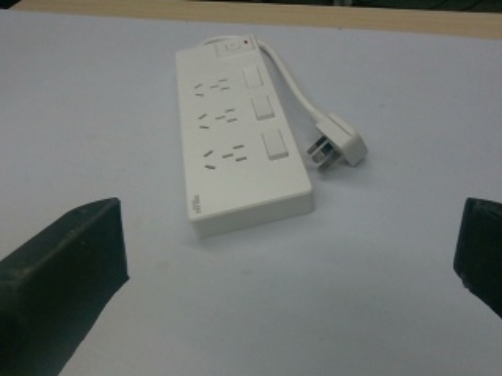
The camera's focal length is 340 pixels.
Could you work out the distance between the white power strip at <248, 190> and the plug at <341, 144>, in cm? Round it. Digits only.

7

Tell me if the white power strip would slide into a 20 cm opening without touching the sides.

Yes

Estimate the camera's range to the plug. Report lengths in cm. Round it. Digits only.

24

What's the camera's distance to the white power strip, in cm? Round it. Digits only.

23

